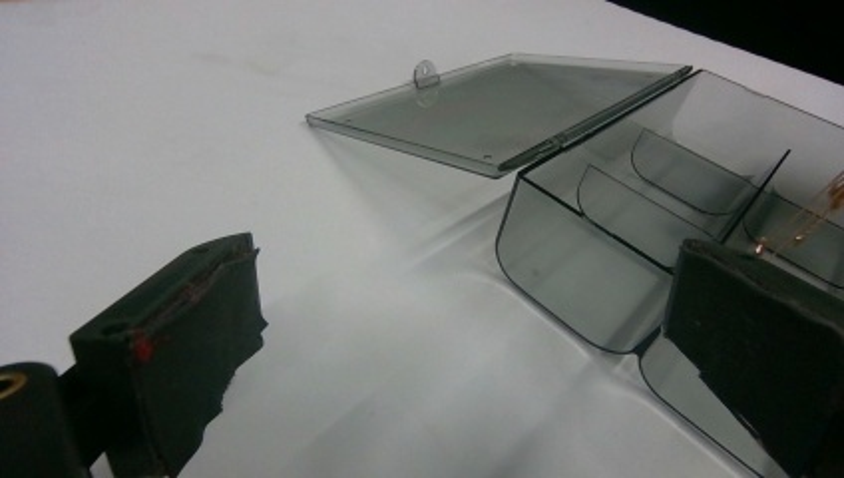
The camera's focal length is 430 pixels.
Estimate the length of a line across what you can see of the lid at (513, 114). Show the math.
Actual size ≈ 15.0 cm
Edges: (330, 131), (641, 103)
Size in the image = √((641 − 330)² + (131 − 103)²) = 312 px
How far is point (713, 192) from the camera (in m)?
0.232
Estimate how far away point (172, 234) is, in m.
0.162
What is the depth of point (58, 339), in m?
0.128
